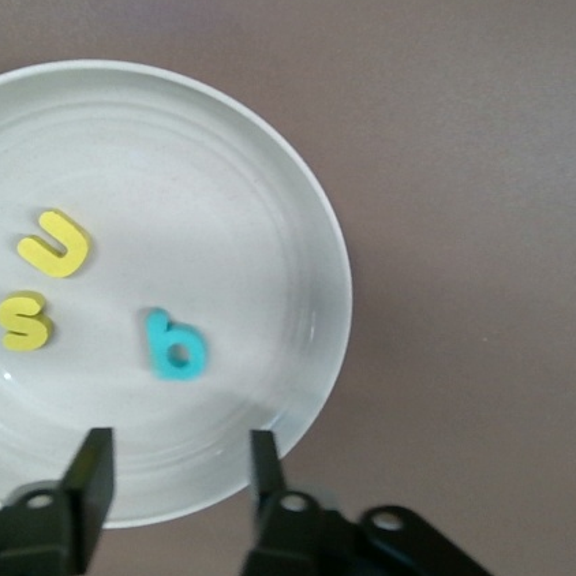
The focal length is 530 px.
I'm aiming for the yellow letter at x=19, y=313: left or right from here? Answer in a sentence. To reach the yellow letter at x=19, y=313, the hand has to go left.
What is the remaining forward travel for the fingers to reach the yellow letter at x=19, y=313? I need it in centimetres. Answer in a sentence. To be level with the yellow letter at x=19, y=313, the gripper must still advance 6.3 centimetres.
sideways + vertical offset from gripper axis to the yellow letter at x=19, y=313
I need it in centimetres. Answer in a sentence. To line the gripper up with the yellow letter at x=19, y=313 in its own frame, it should move 7.2 centimetres left and 3.4 centimetres up.
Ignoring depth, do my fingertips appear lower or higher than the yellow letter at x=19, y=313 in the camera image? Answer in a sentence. The fingertips are lower in the camera image.
